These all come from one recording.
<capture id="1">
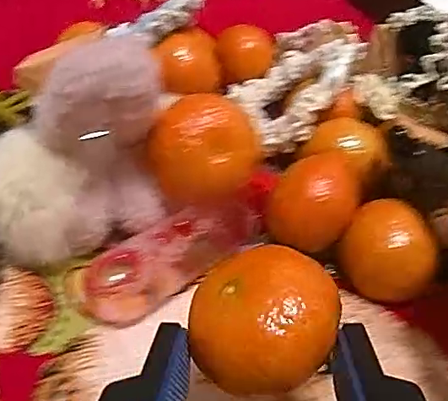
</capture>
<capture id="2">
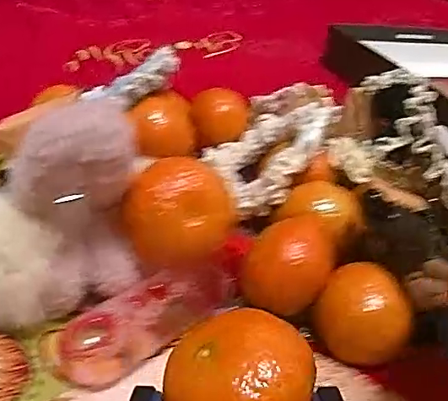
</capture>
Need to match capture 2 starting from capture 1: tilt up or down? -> up
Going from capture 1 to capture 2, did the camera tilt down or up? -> up
